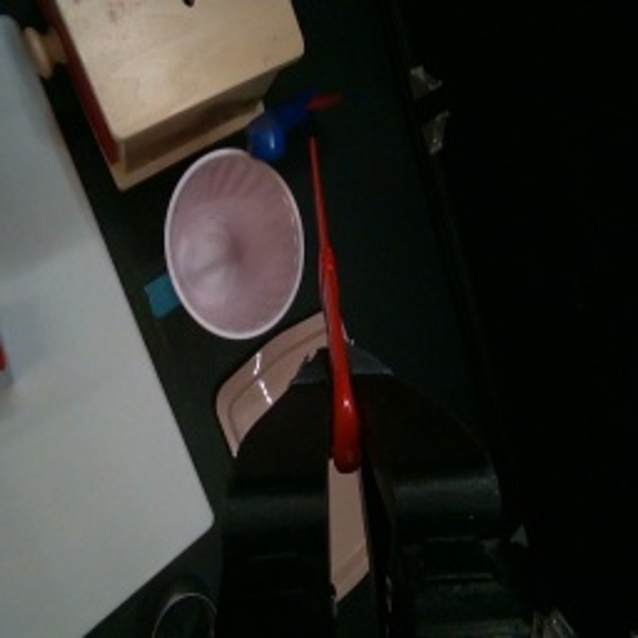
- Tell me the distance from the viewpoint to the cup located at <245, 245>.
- The cup located at <245, 245> sits about 33.7 centimetres away.
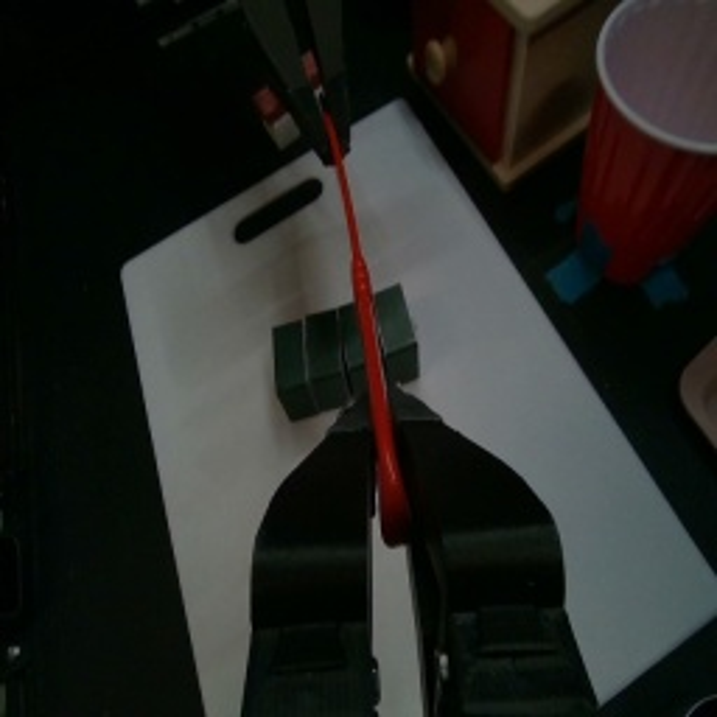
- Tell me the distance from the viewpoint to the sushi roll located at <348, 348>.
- The sushi roll located at <348, 348> sits about 26.6 centimetres away.
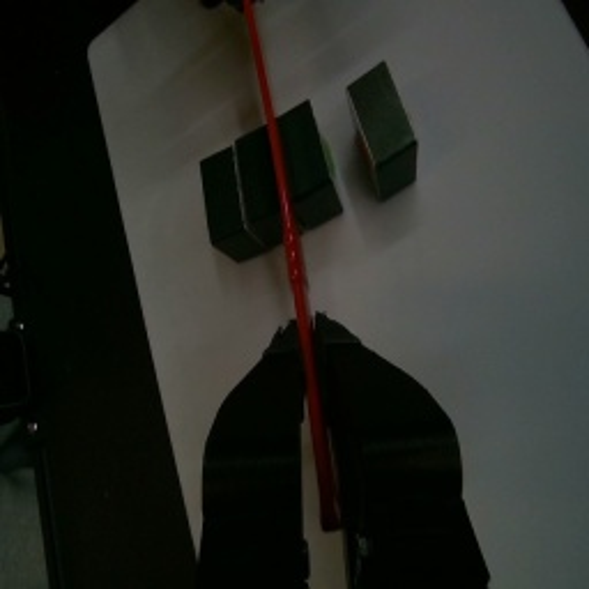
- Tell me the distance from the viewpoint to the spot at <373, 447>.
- The spot at <373, 447> sits about 7.2 centimetres away.
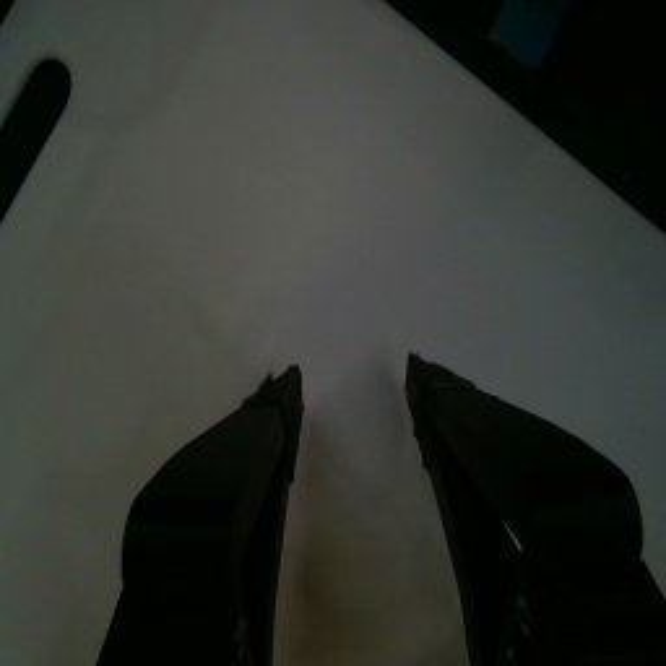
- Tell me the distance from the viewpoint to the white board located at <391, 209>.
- The white board located at <391, 209> sits about 16.4 centimetres away.
